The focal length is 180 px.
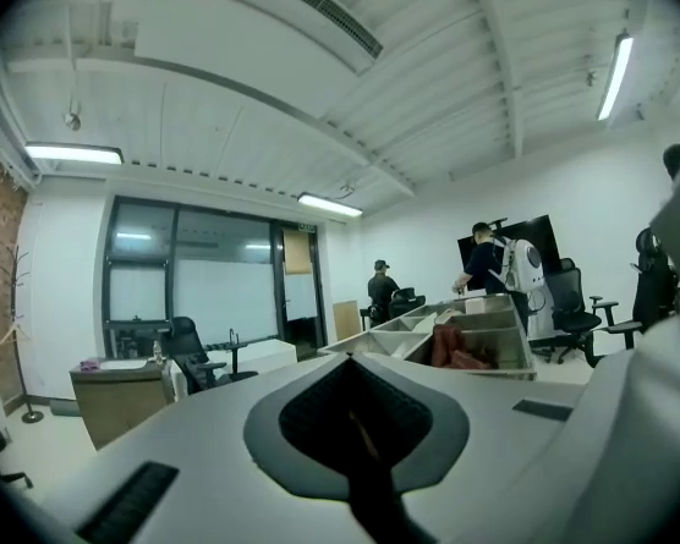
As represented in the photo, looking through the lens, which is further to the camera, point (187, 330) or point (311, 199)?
point (311, 199)

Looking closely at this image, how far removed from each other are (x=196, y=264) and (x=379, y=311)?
272.4 cm

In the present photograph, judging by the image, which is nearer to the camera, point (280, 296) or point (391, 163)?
point (391, 163)

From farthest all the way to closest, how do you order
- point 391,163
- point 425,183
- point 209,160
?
point 425,183
point 391,163
point 209,160

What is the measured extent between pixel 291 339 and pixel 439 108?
12.963ft

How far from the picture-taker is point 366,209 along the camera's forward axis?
146.37 inches

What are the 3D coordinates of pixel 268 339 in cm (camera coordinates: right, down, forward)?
(-119.0, 111.8, 291.2)

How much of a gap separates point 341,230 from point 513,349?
3.73m

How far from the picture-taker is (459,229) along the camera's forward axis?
2579 mm

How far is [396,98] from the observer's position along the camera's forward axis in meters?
1.35

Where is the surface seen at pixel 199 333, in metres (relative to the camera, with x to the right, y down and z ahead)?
(-1.942, 0.859, 2.203)

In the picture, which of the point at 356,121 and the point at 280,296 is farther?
the point at 280,296

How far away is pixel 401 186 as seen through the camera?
2768mm

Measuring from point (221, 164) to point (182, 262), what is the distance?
1.41 m

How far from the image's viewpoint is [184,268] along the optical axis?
2.16m

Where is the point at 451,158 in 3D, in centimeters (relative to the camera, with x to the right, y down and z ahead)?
(171.6, -176.3, 226.3)

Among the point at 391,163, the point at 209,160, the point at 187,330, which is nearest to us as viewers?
the point at 187,330

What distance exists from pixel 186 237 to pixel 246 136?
5.351 ft

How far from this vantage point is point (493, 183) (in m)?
2.16

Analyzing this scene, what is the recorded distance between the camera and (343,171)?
2.48 m

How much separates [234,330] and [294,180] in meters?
2.44

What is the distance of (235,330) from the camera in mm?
2569

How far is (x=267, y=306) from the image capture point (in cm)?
299.3
